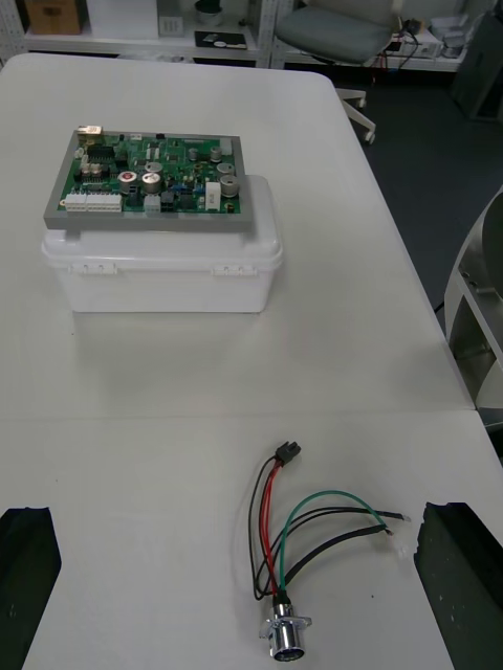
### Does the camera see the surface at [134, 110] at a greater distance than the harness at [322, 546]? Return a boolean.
true

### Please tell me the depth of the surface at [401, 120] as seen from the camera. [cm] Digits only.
241.3

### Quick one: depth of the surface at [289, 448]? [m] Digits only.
0.404

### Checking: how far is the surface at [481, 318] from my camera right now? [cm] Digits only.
43.7

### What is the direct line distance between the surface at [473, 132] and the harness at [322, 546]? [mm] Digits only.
2789

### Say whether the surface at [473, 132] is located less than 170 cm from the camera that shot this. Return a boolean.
false

